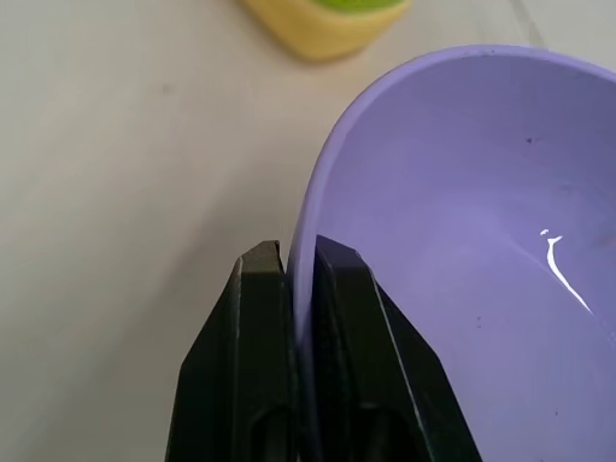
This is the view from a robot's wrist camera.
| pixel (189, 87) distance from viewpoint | 7.8 inches |
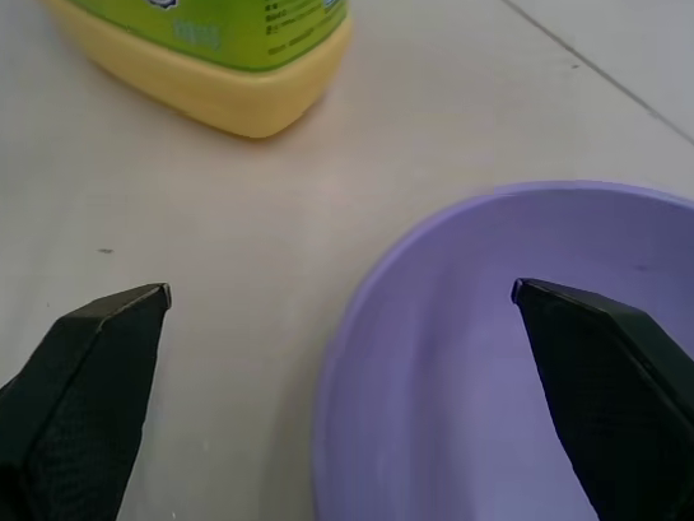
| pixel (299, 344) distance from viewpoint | 5.8 inches |
